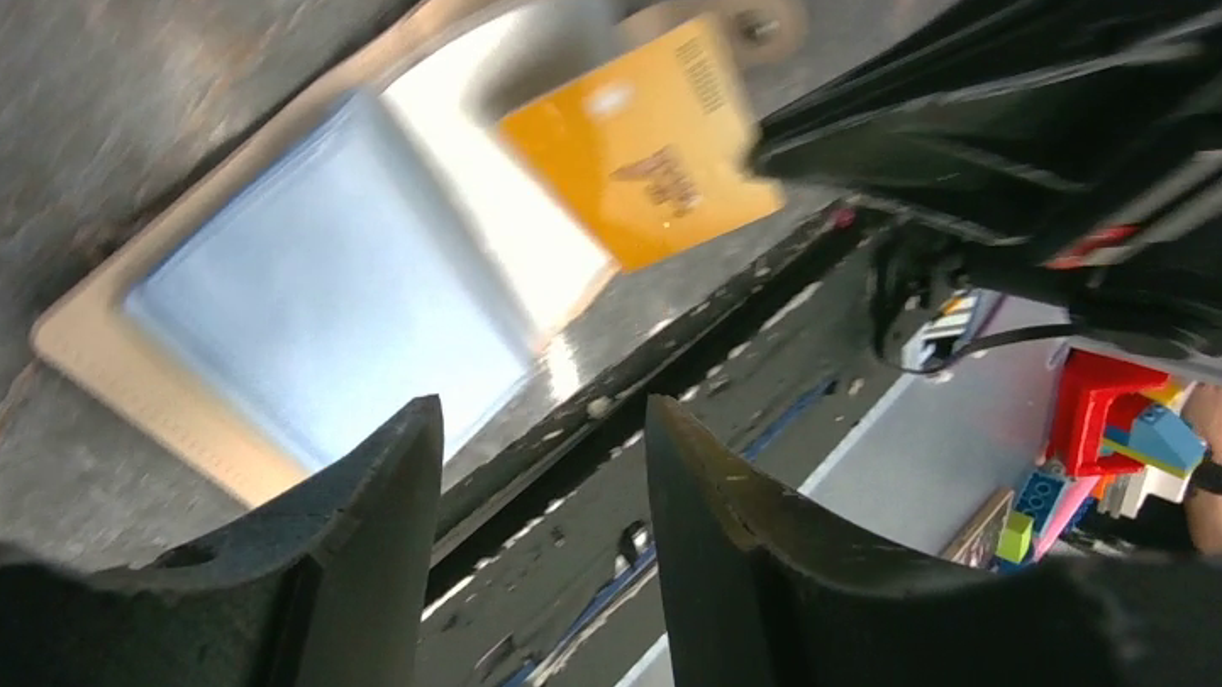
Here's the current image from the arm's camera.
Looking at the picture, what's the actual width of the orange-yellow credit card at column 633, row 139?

5.4 centimetres.

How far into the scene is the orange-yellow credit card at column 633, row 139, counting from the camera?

18.6 centimetres.

